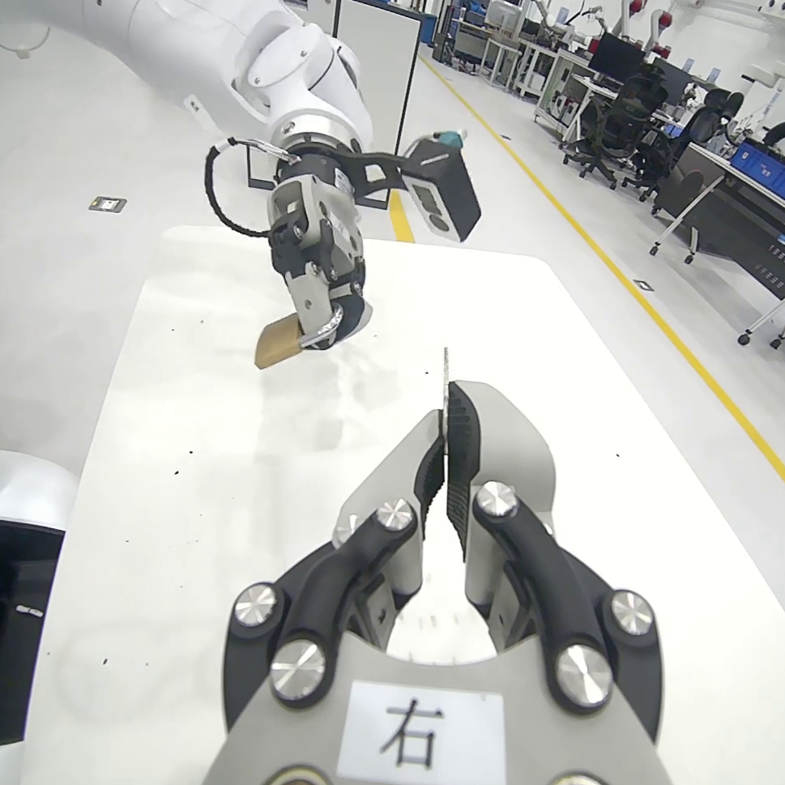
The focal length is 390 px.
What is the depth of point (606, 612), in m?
0.072
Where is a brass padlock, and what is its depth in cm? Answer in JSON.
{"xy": [276, 343], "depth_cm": 26.3}
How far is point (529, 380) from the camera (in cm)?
48.2
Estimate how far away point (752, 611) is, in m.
0.349
